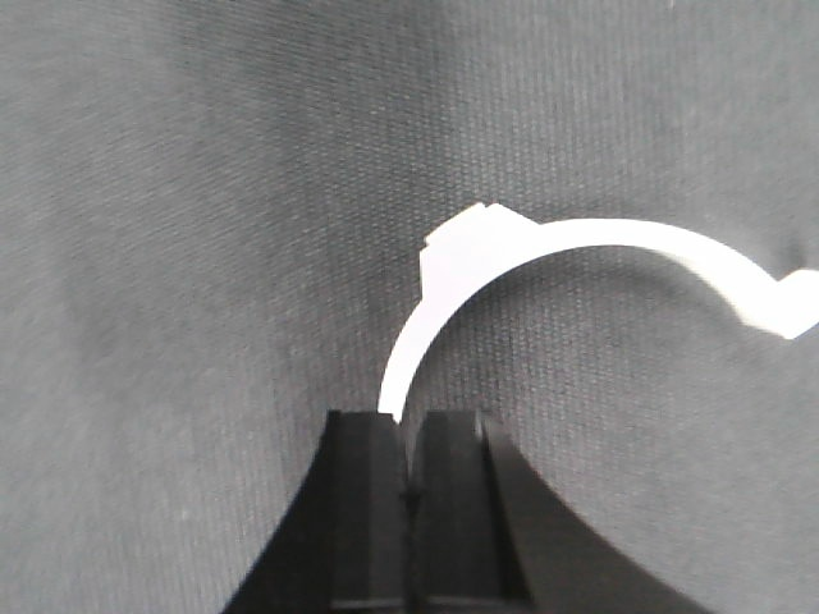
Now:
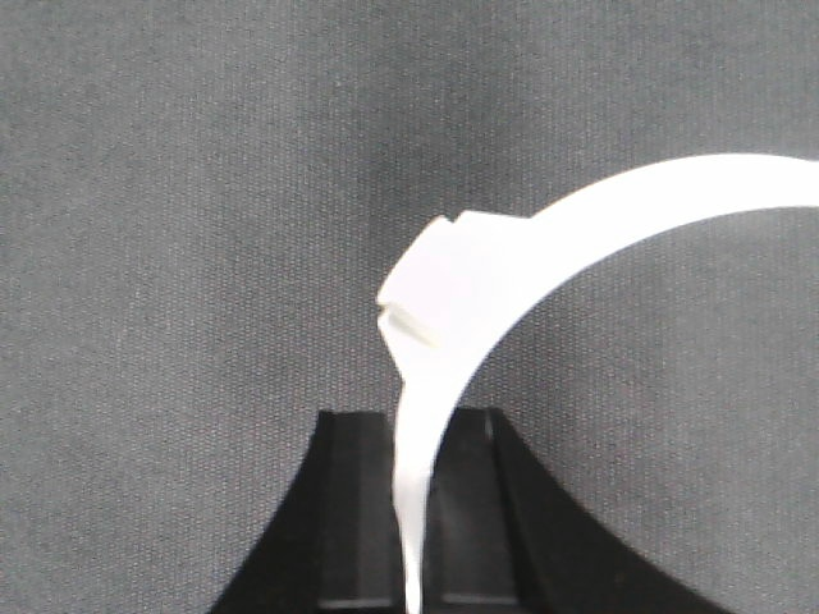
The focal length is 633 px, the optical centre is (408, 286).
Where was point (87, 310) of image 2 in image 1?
out of view
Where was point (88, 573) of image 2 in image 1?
out of view
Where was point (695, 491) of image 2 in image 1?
[661, 419]
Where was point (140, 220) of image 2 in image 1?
out of view
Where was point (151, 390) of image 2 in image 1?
out of view
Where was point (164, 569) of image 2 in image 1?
out of view
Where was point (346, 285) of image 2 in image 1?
[167, 204]
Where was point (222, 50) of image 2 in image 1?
out of view
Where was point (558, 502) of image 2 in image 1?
on the gripper
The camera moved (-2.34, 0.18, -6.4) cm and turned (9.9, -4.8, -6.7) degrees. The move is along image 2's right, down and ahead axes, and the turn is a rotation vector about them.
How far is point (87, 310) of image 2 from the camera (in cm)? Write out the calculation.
Match in image 1: out of view, so can't triangulate
Depth by eye ≈ 23.9 cm
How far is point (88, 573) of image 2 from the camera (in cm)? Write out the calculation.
Match in image 1: out of view, so can't triangulate
Depth by eye ≈ 23.1 cm
